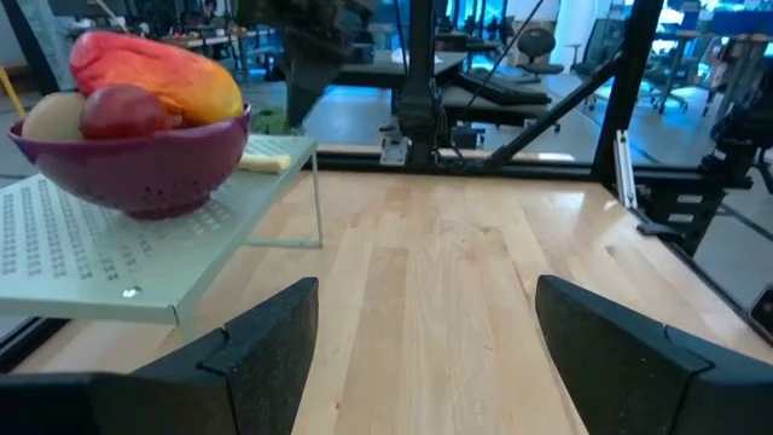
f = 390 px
Input: Is the fruit less than 9.9 centimeters from where the fingers end?
Output: no
Input: Relative to the TCP, is the purple bowl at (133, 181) off to the right?
Output: no
Input: Along the gripper's forward direction, how far do the fingertips have left to the purple bowl, in cm? Number only.
Output: 12.8
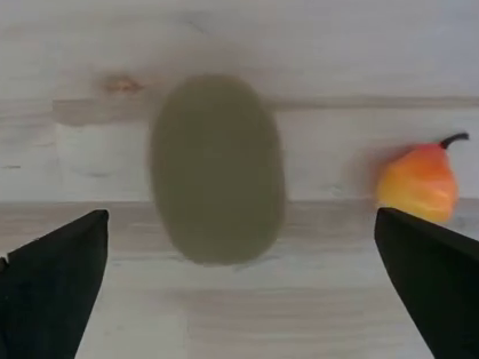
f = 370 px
Input: Is the brown-green oval fruit less than 3 centimeters from where the fingers end?
Output: no
Input: Relative to the TCP, is the tiny orange pear off to the right?
Output: yes
Input: Along the gripper's forward direction, how far do the fingertips have left to the tiny orange pear, in cm? Number only.
Output: 3.7
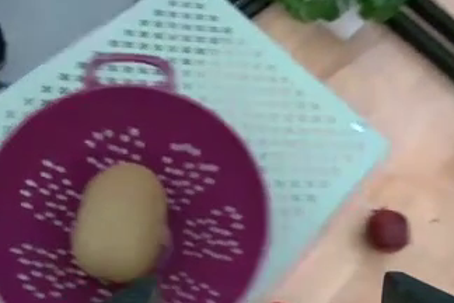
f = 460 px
Input: Is the purple colander at (126, 205) less than 33 centimeters from where the fingers end?
Output: yes
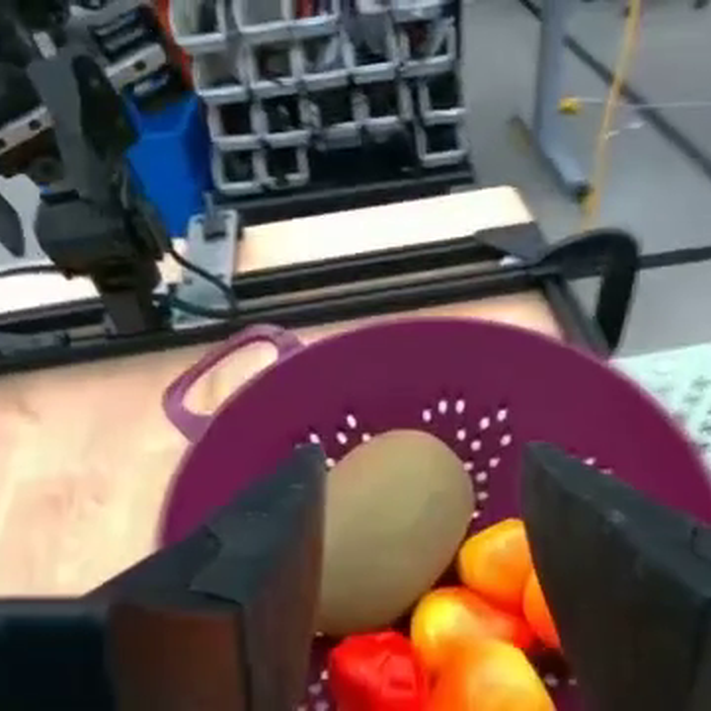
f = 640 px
Input: Is the brown-green fruit less than 20 centimeters from where the fingers end?
Output: yes
